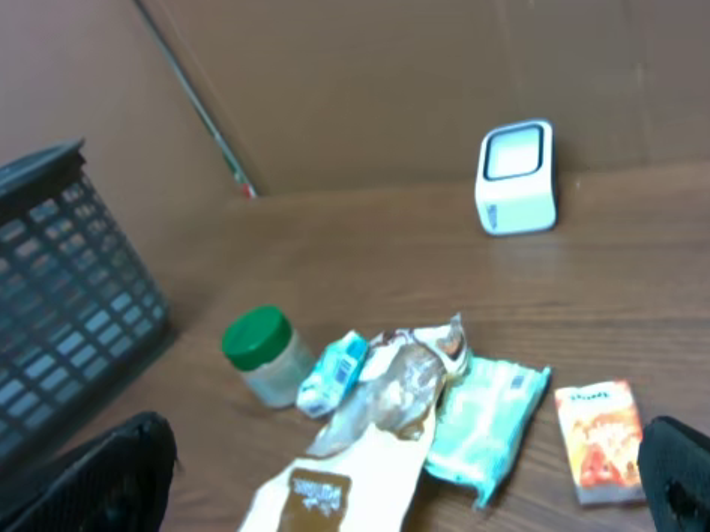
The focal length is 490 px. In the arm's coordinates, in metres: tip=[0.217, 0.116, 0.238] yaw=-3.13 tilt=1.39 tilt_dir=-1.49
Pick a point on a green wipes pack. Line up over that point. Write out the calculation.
Green wipes pack: pixel (490, 405)
Spot straight below the gripper: below the picture
Offset right in the picture ~ -0.022 m
Offset up in the picture ~ 0.179 m
Picture right, in the arm's axes = (cos(yaw), sin(yaw)) = (cos(-3.13), sin(-3.13)) = (-1.000, -0.012)
Picture up, in the arm's axes = (-sin(yaw), cos(yaw)) = (0.012, -1.000)
Move = offset right * picture right + offset up * picture up = -0.022 * (-1.000, -0.012) + 0.179 * (0.012, -1.000) = (0.024, -0.179) m
New position = tip + move = (0.217, 0.116) + (0.024, -0.179) = (0.241, -0.063) m
Distance to move = sqrt(0.024**2 + (-0.179)**2) = 0.181 m
Already lined up (within 0.02 m)? 0.181 >= 0.02, so no
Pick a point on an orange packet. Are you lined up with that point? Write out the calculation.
Orange packet: pixel (599, 418)
Spot straight below the gripper: below the picture
Offset right in the picture ~ 0.050 m
Offset up in the picture ~ 0.143 m
Picture right, in the arm's axes = (cos(yaw), sin(yaw)) = (cos(-3.13), sin(-3.13)) = (-1.000, -0.012)
Picture up, in the arm's axes = (-sin(yaw), cos(yaw)) = (0.012, -1.000)
Move = offset right * picture right + offset up * picture up = 0.050 * (-1.000, -0.012) + 0.143 * (0.012, -1.000) = (-0.048, -0.144) m
New position = tip + move = (0.217, 0.116) + (-0.048, -0.144) = (0.169, -0.028) m
Distance to move = sqrt((-0.048)**2 + (-0.144)**2) = 0.152 m
Lined up (within 0.02 m)? 0.152 >= 0.02, so no
